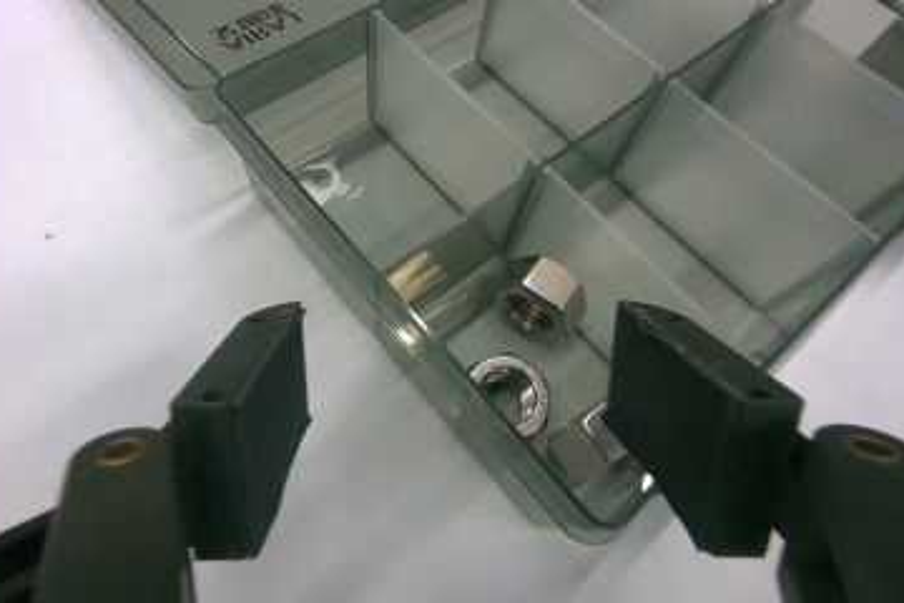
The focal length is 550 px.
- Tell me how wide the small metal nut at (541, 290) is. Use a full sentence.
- The small metal nut at (541, 290) measures 23mm across.
